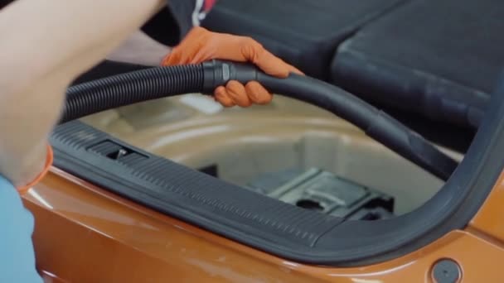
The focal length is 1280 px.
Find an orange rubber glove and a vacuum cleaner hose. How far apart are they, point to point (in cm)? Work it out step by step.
Orange rubber glove: at (230, 51), depth ≈ 191.5 cm
Vacuum cleaner hose: at (245, 74), depth ≈ 192.0 cm
Difference across the image ≈ 4.1 cm
Depth difference = 192.0 - 191.5 = 0.5 cm
Distance = sqrt(difference across the image^2 + depth difference^2) = sqrt(4.1^2 + 0.5^2) = 4.1 cm
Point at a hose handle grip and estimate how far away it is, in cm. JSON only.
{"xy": [227, 74], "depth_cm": 191.1}
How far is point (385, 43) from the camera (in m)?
2.51
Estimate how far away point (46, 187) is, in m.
1.83
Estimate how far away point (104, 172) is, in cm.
182.2
